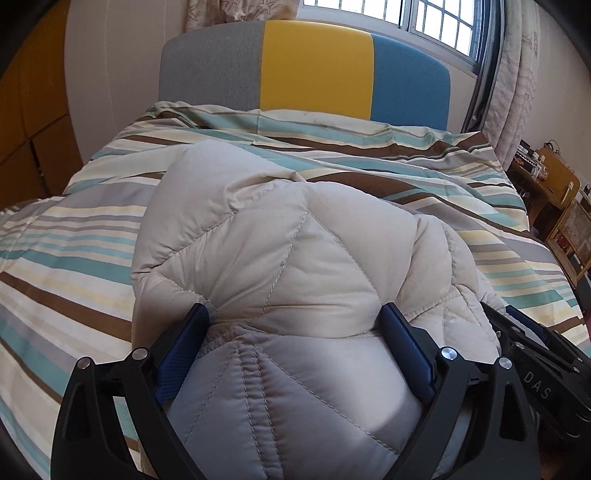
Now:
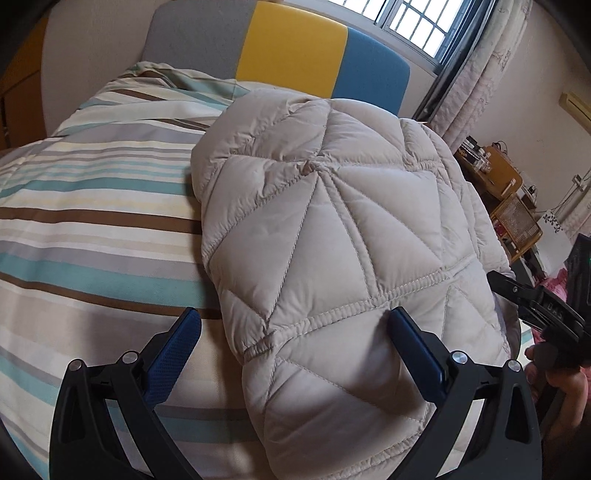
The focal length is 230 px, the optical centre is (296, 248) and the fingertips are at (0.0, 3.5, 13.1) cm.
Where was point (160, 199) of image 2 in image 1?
[119, 292]
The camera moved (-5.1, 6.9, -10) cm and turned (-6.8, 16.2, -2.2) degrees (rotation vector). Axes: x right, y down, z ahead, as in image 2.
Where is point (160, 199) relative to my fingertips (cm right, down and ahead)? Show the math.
Same point in image 1: (119, 292)
Lens distortion: too large to triangulate
Depth ~ 20.9 cm
Right of the camera ~ -14.4 cm
Down from the camera ~ -5.2 cm
From the fingertips = (right, down, depth) - fingertips = (-14.4, -5.2, 20.9) - (0.0, 3.5, 13.1) = (-14.4, -8.7, 7.8) cm
Between the fingers? no
